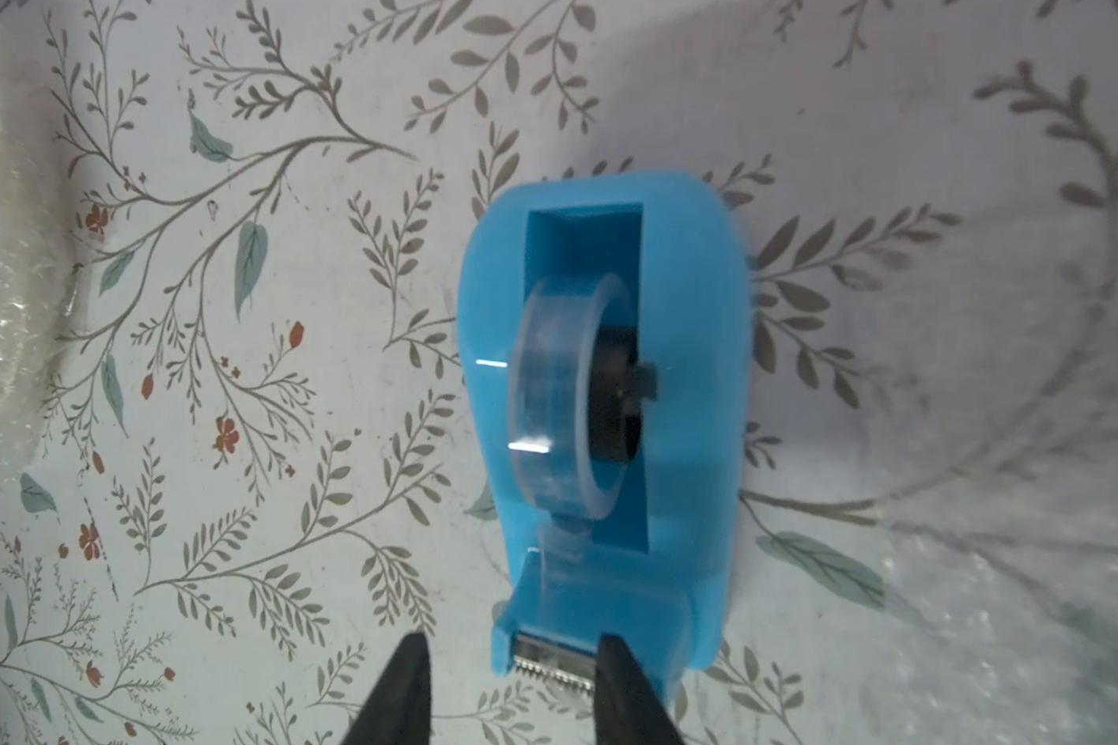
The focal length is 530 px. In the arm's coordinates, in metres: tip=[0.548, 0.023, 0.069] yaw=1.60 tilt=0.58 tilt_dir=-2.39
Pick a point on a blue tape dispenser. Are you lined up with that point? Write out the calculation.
Blue tape dispenser: at (636, 508)
Going straight down, the gripper lands at: (538, 637)
Error right in the image: about 0.016 m
Error up in the image: about 0.023 m
Image right, in the arm's axes = (cos(yaw), sin(yaw)) = (cos(1.60), sin(1.60)) = (-0.029, 1.000)
Image up, in the arm's axes = (-sin(yaw), cos(yaw)) = (-1.000, -0.029)
Move = error right * image right + error up * image up = 0.016 * (-0.029, 1.000) + 0.023 * (-1.000, -0.029) = (-0.023, 0.015) m
Goal = tip + move = (0.548, 0.023) + (-0.023, 0.015) = (0.525, 0.038) m
Length of the move = sqrt((-0.023)^2 + 0.015^2) = 0.027 m
Lined up (within 0.02 m)? 0.027 >= 0.02, so no
